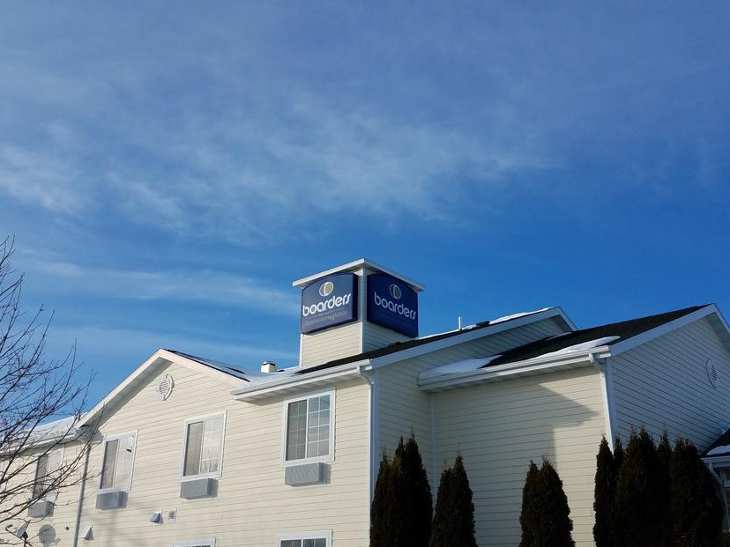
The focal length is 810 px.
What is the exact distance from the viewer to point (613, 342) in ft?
45.5

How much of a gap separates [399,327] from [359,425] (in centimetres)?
557

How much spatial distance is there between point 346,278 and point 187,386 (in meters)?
4.44

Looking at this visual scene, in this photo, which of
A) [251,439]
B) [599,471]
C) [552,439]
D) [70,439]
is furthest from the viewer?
[70,439]

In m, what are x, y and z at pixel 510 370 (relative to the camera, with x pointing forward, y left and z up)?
(14.25, -2.53, -1.71)

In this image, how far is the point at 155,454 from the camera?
58.9ft

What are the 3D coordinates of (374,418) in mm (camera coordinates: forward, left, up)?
(14152, -160, -2553)

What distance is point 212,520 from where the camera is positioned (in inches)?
631

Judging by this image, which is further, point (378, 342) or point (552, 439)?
point (378, 342)

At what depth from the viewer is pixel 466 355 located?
16735 mm

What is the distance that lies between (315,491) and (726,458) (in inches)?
286

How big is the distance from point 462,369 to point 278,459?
391 centimetres

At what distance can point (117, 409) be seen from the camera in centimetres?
1939

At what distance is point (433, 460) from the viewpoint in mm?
15039

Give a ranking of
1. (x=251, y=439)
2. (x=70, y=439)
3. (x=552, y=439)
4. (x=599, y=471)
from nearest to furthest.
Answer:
(x=599, y=471) < (x=552, y=439) < (x=251, y=439) < (x=70, y=439)

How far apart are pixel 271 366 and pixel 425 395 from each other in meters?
5.99

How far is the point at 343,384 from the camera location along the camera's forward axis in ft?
48.9

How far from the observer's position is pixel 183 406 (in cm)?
1789

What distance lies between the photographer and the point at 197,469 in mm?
16952

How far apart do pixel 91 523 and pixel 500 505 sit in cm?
1007

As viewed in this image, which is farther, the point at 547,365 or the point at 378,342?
the point at 378,342

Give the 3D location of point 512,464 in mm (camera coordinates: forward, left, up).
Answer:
(13966, -2534, -3298)

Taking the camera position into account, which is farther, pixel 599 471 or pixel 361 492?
pixel 361 492
